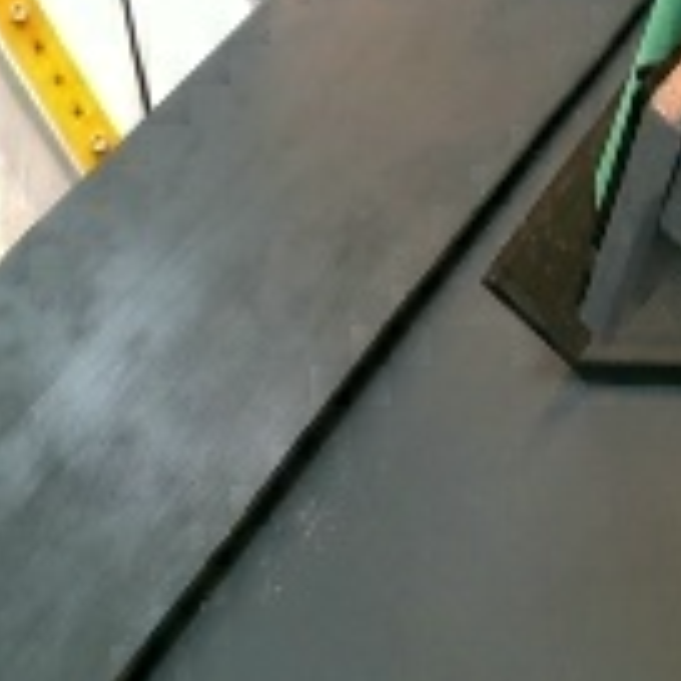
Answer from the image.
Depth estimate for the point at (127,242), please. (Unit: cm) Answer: 44.5cm
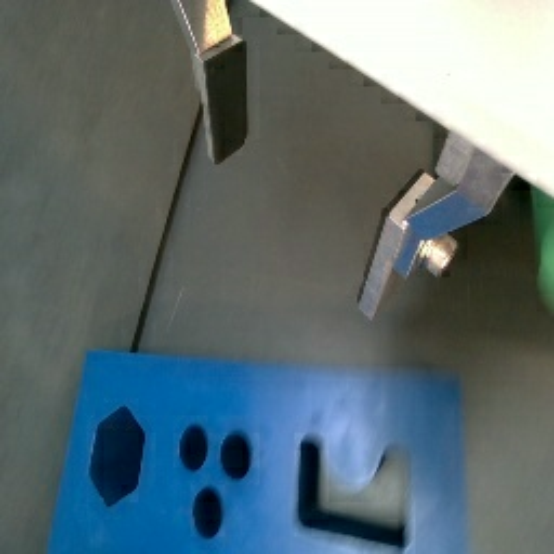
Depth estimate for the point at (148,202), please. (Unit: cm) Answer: 29.0cm
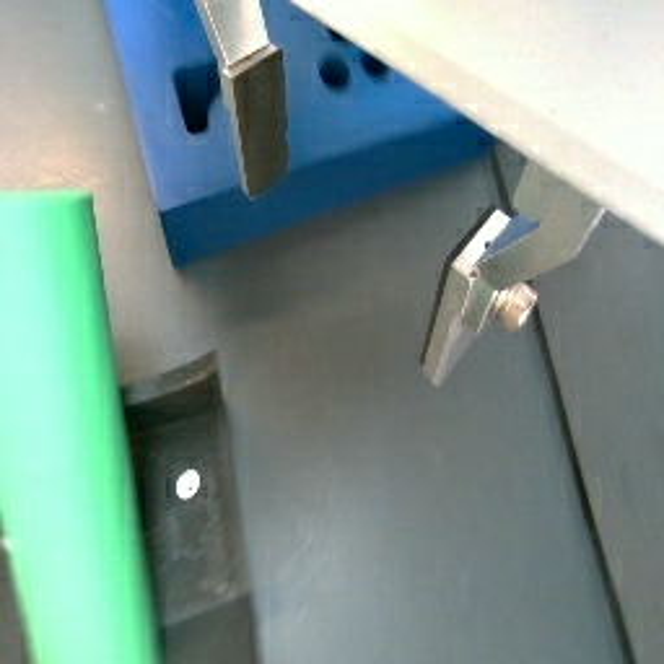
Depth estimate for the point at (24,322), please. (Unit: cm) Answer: 11.5cm
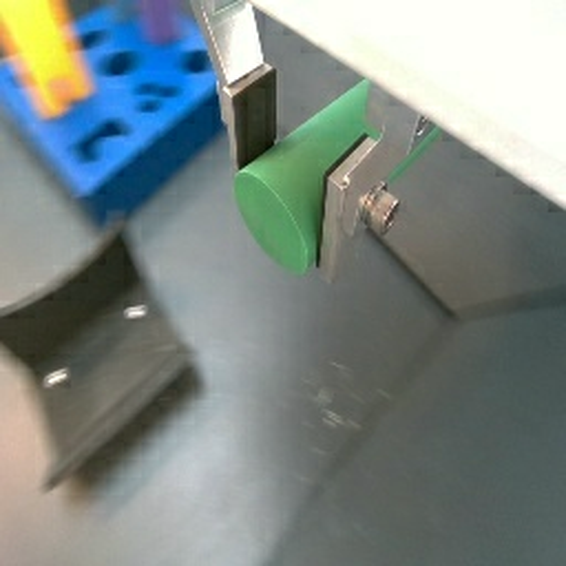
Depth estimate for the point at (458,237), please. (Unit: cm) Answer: 31.4cm
